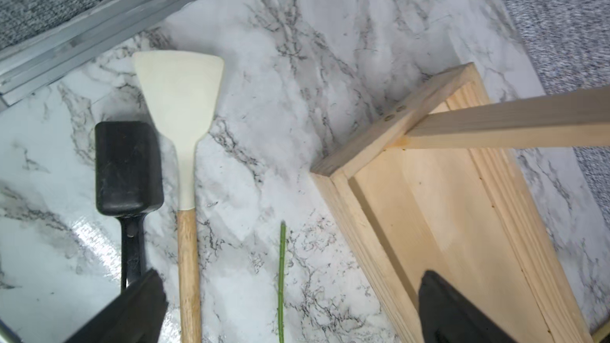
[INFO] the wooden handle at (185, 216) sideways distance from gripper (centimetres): left by 9.1
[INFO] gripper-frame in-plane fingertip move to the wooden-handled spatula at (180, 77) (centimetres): left by 9.0, up by 2.8
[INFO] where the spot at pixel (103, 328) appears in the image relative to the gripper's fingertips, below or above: below
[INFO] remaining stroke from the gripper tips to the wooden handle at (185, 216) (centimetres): 11.9
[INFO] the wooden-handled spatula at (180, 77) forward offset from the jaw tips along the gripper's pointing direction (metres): 0.158
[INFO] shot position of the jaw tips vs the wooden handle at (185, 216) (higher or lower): lower
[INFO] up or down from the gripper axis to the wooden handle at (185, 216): down
